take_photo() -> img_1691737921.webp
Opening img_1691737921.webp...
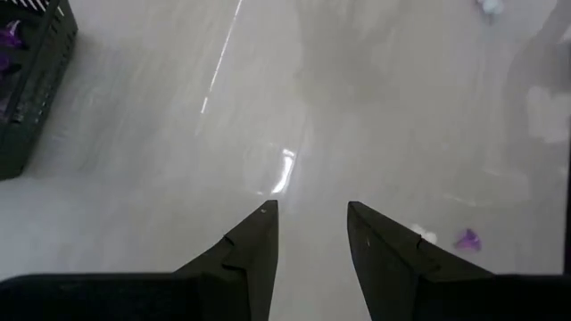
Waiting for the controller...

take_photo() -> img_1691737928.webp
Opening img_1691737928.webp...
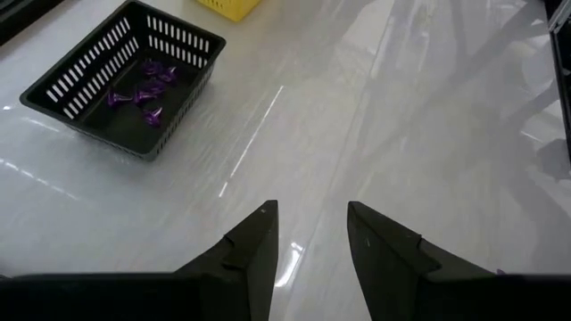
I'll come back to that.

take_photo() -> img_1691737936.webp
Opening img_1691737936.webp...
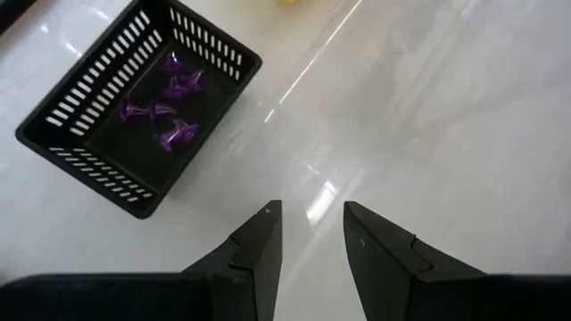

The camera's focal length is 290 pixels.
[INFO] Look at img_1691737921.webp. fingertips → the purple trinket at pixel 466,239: 25 centimetres
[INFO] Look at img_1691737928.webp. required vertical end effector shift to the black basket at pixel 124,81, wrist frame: Up 3 centimetres
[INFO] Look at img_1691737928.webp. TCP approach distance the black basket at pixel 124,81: 23 centimetres
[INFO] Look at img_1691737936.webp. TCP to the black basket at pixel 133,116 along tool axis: 16 centimetres
